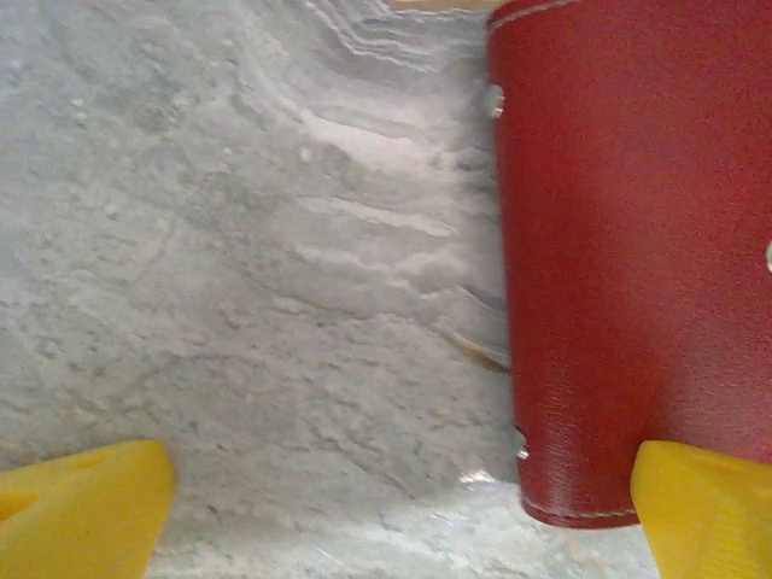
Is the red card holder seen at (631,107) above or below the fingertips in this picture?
above
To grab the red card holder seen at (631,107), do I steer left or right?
right
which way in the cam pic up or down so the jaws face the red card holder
up
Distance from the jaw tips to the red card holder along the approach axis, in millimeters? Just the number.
23
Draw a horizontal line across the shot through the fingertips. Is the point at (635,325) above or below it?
above
